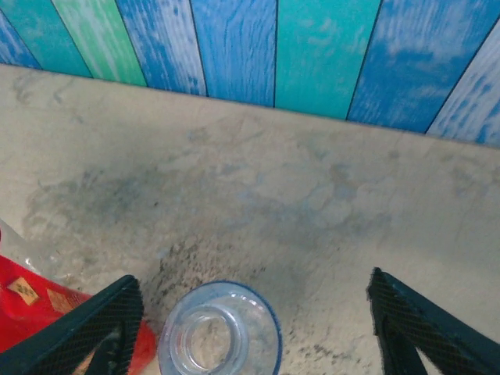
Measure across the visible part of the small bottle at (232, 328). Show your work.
True span ≈ 5.9 cm
Opposite edges: (163, 328), (279, 328)
Span in pixels = 279 − 163 = 116 px
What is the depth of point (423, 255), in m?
0.28
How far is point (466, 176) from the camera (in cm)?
32.3
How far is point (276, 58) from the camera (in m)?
0.35
